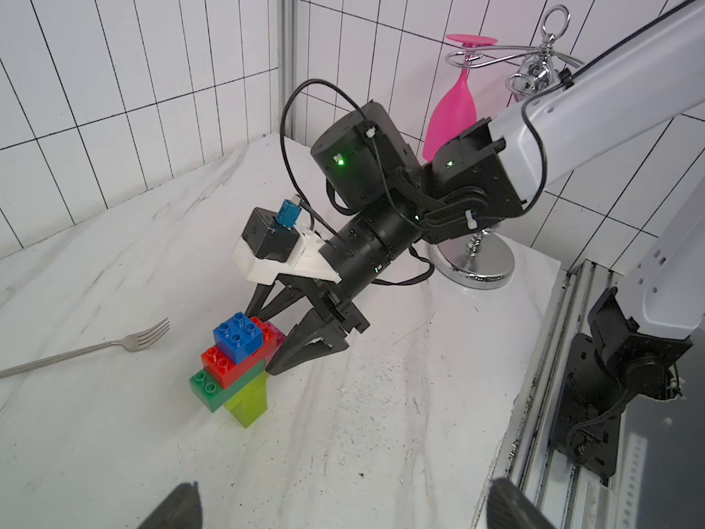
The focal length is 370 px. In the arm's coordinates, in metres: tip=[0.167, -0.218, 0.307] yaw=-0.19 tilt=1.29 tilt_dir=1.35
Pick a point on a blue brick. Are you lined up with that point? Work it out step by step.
Blue brick: at (238, 334)
Going straight down, the gripper lands: below the image
Offset right in the image ~ -0.068 m
Offset up in the image ~ 0.181 m
Image right, in the arm's axes = (cos(yaw), sin(yaw)) = (cos(-0.19), sin(-0.19)) = (0.982, -0.189)
Image up, in the arm's axes = (-sin(yaw), cos(yaw)) = (0.189, 0.982)
Move = offset right * image right + offset up * image up = -0.068 * (0.982, -0.189) + 0.181 * (0.189, 0.982) = (-0.033, 0.191) m
Target = tip + move = (0.167, -0.218) + (-0.033, 0.191) = (0.134, -0.027) m
Length of the move = sqrt((-0.033)**2 + 0.191**2) = 0.194 m
Lined up (within 0.02 m)? 0.194 >= 0.02, so no
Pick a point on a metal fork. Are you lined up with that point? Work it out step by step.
Metal fork: at (136, 342)
Going straight down, the gripper lands: below the image
Offset right in the image ~ -0.212 m
Offset up in the image ~ 0.248 m
Image right, in the arm's axes = (cos(yaw), sin(yaw)) = (cos(-0.19), sin(-0.19)) = (0.982, -0.189)
Image up, in the arm's axes = (-sin(yaw), cos(yaw)) = (0.189, 0.982)
Move = offset right * image right + offset up * image up = -0.212 * (0.982, -0.189) + 0.248 * (0.189, 0.982) = (-0.161, 0.284) m
Target = tip + move = (0.167, -0.218) + (-0.161, 0.284) = (0.006, 0.066) m
Length of the move = sqrt((-0.161)**2 + 0.284**2) = 0.326 m
Lined up (within 0.02 m)? 0.326 >= 0.02, so no
